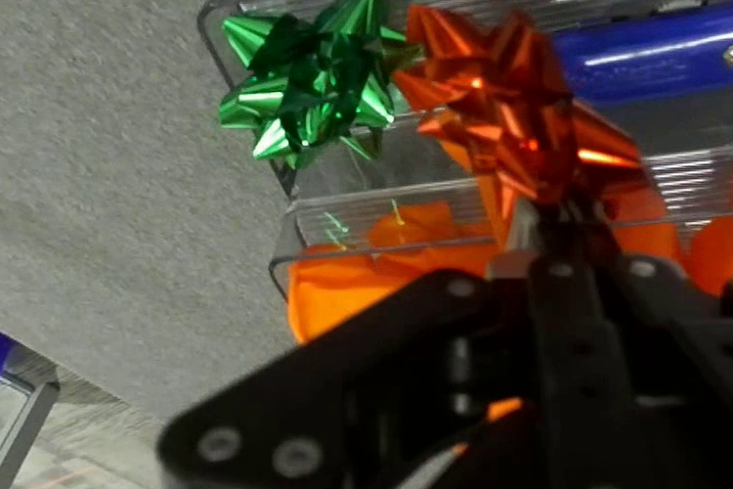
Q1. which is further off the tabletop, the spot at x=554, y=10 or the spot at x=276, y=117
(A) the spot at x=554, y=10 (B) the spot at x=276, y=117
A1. B

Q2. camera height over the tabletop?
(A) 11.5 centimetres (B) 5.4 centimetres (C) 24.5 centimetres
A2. C

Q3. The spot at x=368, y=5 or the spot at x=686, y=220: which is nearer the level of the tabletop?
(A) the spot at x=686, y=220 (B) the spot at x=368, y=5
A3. B

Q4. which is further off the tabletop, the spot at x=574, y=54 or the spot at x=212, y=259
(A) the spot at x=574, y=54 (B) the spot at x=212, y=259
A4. A

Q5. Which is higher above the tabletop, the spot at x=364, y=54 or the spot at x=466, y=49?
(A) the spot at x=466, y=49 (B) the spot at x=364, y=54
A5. A

